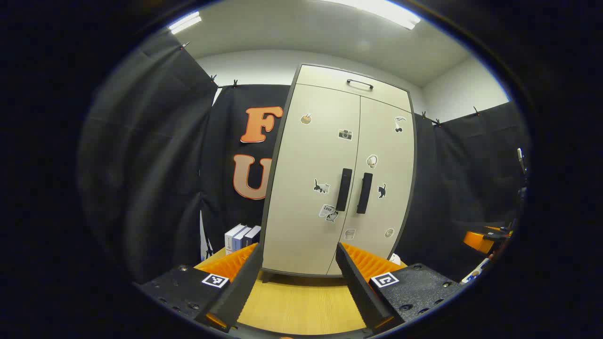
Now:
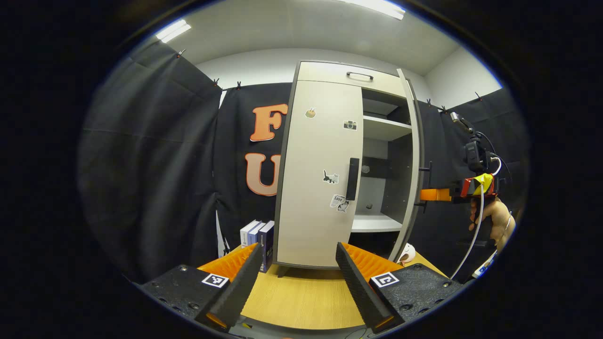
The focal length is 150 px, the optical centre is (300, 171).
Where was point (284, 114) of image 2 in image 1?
[277, 117]
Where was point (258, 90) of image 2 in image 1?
[254, 90]
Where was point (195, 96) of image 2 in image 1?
[190, 91]
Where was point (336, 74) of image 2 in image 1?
[336, 80]
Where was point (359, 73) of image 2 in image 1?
[359, 81]
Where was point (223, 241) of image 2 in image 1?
[206, 242]
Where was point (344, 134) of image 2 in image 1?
[338, 144]
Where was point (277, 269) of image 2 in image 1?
[261, 275]
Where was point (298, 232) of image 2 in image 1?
[285, 239]
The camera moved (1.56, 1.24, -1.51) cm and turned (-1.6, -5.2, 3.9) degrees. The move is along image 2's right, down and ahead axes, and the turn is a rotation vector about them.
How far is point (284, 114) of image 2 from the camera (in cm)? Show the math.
Match in image 1: (277, 117)
Lens distortion: too large to triangulate
Depth ≈ 107.0 cm
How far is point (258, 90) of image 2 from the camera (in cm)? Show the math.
Match in image 1: (254, 90)
Lens distortion: too large to triangulate
Depth ≈ 112.2 cm
